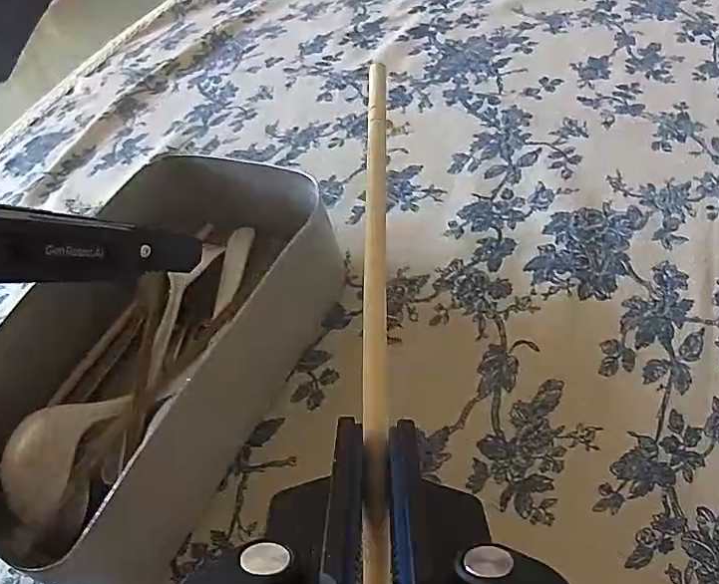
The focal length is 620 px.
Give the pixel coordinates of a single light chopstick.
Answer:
(376, 255)

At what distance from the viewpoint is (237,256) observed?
31.7 cm

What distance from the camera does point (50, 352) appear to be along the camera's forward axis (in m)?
0.285

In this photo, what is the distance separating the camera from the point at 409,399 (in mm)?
252

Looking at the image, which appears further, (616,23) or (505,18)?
(505,18)

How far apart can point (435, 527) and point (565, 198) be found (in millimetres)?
253

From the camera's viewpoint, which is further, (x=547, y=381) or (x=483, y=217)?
(x=483, y=217)

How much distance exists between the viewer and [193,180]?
323 millimetres

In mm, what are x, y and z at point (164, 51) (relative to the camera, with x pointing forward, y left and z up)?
(570, 200, 244)

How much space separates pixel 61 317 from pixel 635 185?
30.9 centimetres

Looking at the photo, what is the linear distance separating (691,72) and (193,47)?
43.2 cm

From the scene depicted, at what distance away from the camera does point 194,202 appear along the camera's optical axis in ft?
1.095

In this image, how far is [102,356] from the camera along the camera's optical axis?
30.2 centimetres

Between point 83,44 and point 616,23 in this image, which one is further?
point 83,44

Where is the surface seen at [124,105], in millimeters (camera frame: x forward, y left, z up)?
(496, 208, 164)

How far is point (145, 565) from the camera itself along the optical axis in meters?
0.208

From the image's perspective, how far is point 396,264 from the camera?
0.996 ft

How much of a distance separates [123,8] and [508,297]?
705 millimetres
